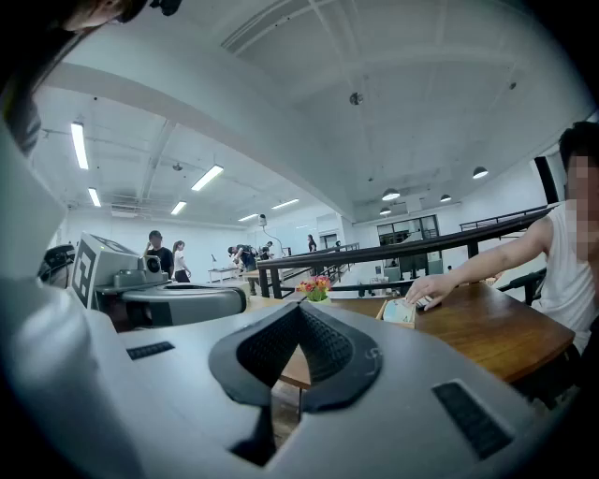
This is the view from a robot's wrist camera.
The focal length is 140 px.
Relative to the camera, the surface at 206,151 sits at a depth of 2.55 meters.
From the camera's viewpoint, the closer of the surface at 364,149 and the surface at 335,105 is the surface at 335,105.
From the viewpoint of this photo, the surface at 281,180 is 4.23 meters away.
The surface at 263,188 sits 4.55 meters from the camera.
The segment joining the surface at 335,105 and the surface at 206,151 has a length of 2.82 meters.
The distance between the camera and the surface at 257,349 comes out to 0.06 meters.
